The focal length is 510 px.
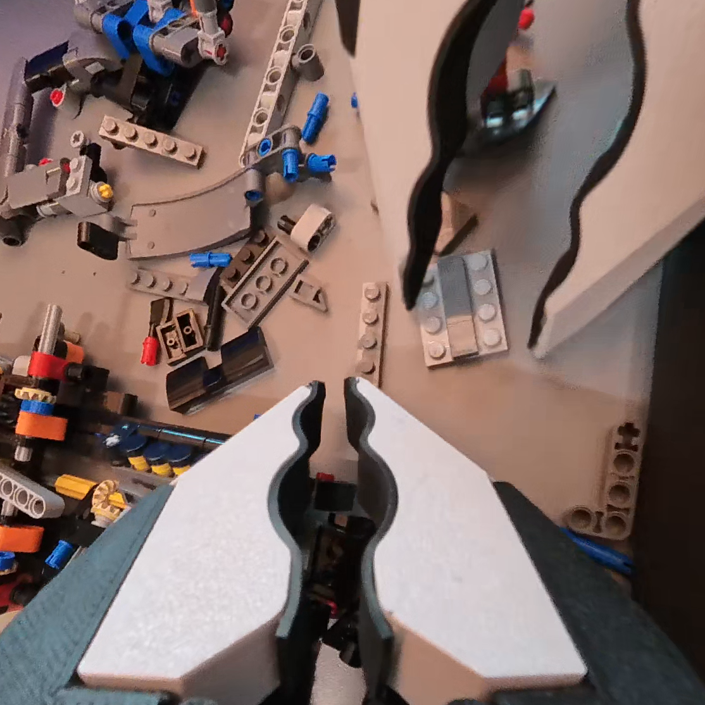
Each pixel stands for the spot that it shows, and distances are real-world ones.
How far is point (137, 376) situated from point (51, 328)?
3.3 centimetres

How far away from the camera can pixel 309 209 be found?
0.182 metres

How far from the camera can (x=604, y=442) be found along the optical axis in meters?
0.139

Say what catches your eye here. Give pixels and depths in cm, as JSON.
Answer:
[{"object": "narrow grey plate", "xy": [372, 331], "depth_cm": 16.8}, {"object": "grey-and-blue sub-assembly", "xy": [150, 21], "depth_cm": 21.8}]

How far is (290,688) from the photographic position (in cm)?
13.6

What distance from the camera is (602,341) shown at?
148mm

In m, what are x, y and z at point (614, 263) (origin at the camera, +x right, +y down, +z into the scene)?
(0.055, -0.017, 0.113)

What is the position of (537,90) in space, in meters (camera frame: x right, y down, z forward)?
(0.055, -0.075, 0.172)

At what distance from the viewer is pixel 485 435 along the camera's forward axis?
149mm

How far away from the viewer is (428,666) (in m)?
0.060

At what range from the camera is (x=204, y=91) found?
22.3cm

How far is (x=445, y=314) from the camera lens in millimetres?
161
